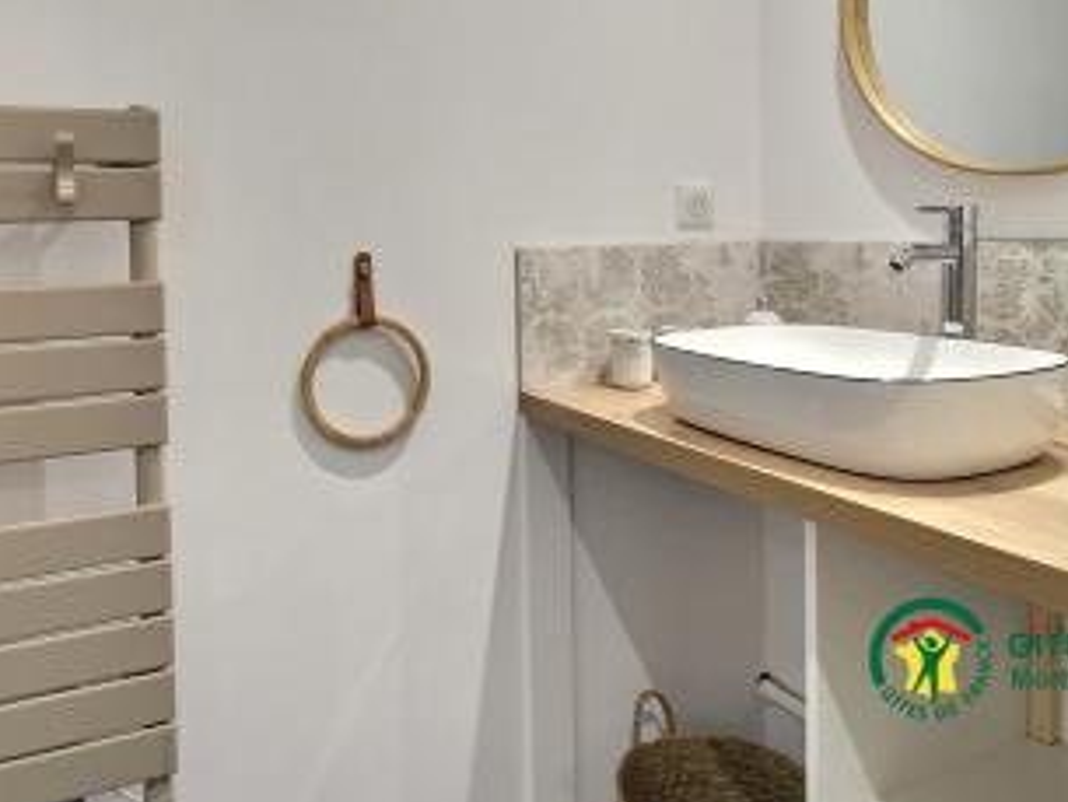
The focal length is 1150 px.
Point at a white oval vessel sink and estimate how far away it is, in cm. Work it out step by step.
Position in the image: (866, 397)
Endpoints: (660, 372), (1055, 415)
Size in pixels = √((1055 - 660)² + (415 - 372)²) = 397 px
Actual size ≈ 36.0 cm
Distance from the camera = focal length × actual size / size in pixels = 1150 × 36.0 / 397 = 104.3 cm
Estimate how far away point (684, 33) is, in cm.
158.9
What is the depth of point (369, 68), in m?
1.367
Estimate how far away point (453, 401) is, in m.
1.441
